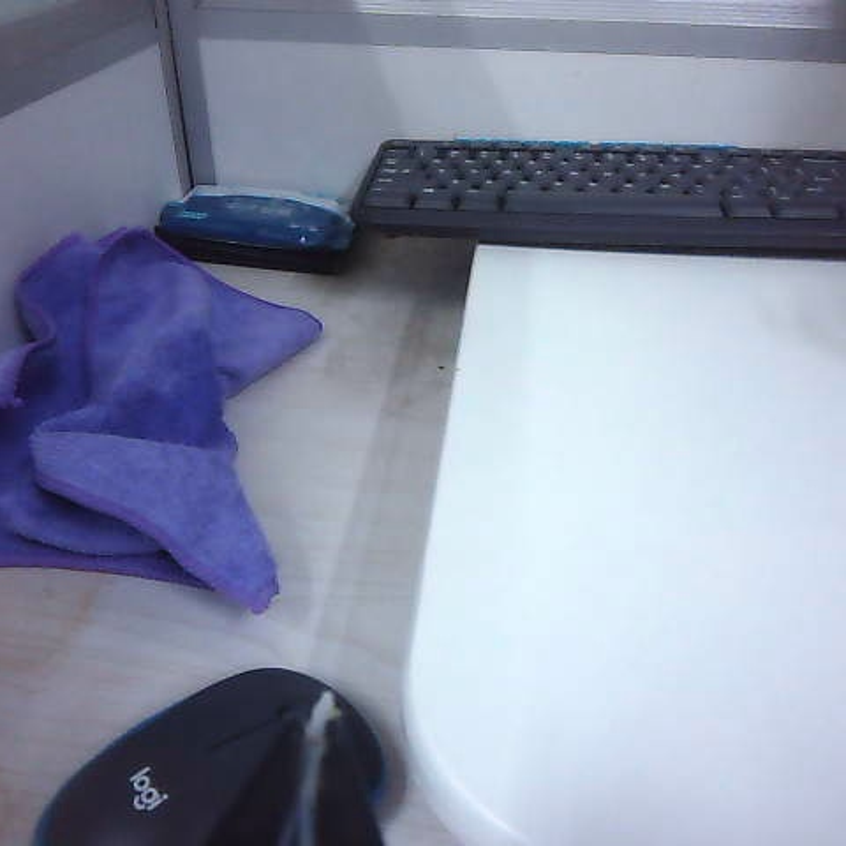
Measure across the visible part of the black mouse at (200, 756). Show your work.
Real size ≈ 7.8 cm
Opposite edges: (96, 756), (381, 756)
Apparent size = 381 − 96 = 285 px
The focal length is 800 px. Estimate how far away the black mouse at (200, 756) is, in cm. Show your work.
Depth = focal length × real size ÷ apparent size = 800 × 7.8 ÷ 285 = 21.9 cm
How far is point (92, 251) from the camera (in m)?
0.41
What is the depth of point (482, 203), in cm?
42.6
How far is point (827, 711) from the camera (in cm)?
19.7
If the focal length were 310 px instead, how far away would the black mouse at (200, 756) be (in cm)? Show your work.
Depth = focal length × real size ÷ apparent size = 310 × 7.8 ÷ 285 = 8.5 cm
